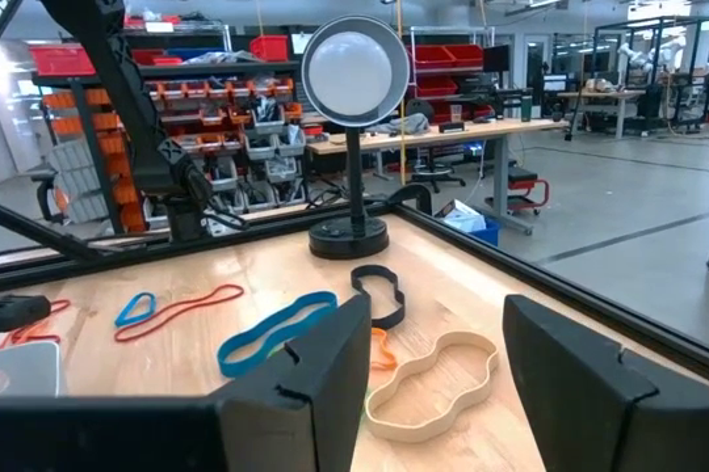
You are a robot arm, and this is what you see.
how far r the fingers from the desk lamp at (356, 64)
43.1 cm.

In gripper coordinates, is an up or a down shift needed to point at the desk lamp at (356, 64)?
Up.

